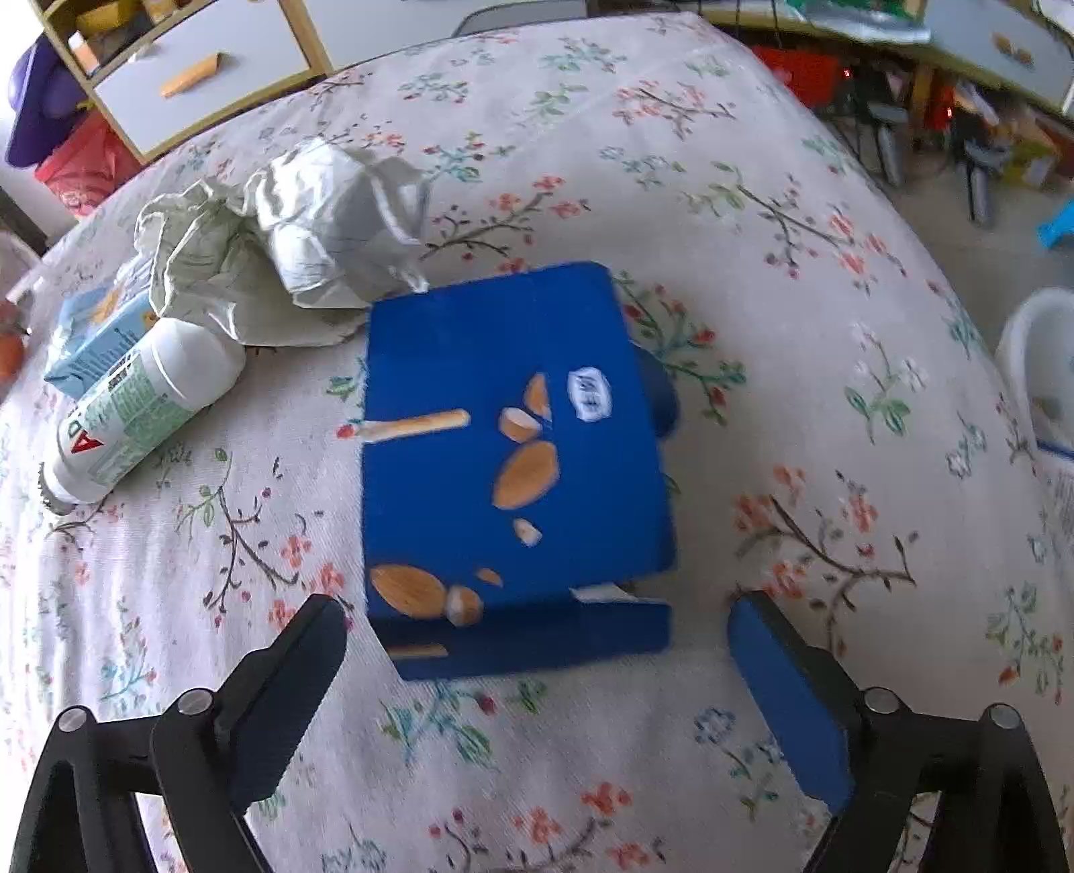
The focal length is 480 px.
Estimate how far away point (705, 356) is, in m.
0.127
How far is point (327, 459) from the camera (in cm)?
13.3
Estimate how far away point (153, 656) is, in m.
0.117
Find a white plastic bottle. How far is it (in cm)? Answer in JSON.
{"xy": [180, 368], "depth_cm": 12.4}
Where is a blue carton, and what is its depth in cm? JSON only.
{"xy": [512, 480], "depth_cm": 10.2}
